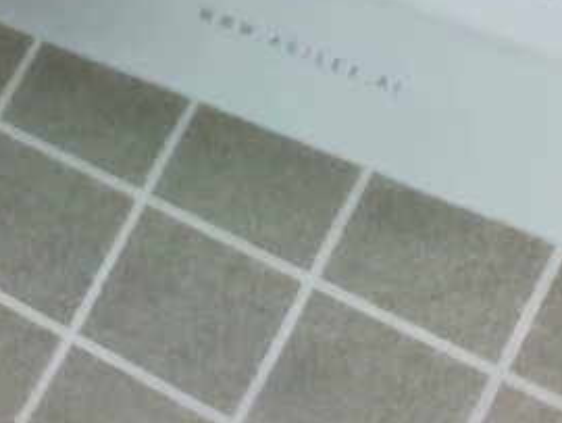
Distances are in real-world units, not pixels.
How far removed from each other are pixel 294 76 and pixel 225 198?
35mm

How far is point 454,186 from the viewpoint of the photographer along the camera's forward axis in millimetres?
294

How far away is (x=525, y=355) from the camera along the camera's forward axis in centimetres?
29.2

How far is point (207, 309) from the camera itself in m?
0.309

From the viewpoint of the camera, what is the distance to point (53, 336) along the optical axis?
315 mm

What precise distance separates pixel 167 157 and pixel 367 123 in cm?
5.3

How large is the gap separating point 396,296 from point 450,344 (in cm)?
1.7

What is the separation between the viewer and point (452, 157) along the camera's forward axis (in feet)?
0.968

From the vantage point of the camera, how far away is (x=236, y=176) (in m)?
0.314

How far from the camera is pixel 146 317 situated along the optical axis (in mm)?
311

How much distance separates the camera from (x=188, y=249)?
0.313m

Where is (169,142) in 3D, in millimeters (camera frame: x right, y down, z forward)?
(-28, -18, 320)

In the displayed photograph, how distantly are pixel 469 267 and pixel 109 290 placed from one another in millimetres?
89

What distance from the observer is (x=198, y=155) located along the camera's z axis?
318 mm

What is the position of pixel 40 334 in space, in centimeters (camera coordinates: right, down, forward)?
(-6.0, 3.1, 31.6)

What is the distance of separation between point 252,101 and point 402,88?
36 mm

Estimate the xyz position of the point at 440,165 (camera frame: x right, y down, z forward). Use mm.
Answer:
(37, -11, 296)

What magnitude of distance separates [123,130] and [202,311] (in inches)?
2.06
